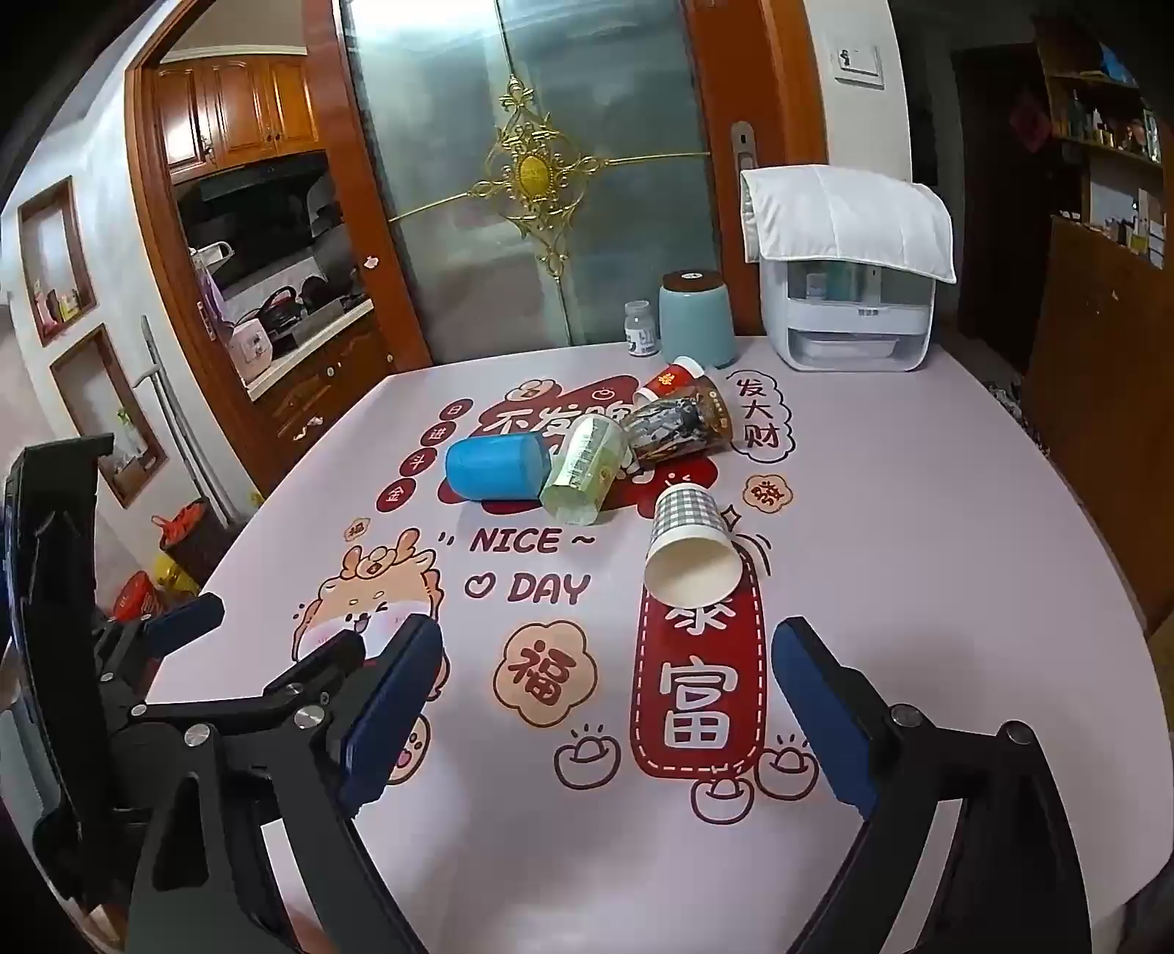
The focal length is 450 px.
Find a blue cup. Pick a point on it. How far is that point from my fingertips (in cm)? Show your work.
Where the fingertips would meet: pixel (611, 628), depth ≈ 12.9 cm
Blue cup: pixel (495, 465), depth ≈ 43.4 cm
Forward = object depth - fingertip depth = 43.4 - 12.9 = 30.5 cm
Right of the fingertips ≈ -11.1 cm
Down from the fingertips ≈ -7.4 cm
Straight-line distance = √(forward² + right² + down²) = √(30.5² + (-11.1)² + (-7.4)²) = 33.3 cm
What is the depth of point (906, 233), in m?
0.41
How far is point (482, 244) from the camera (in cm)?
71.5
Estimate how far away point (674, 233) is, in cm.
67.1
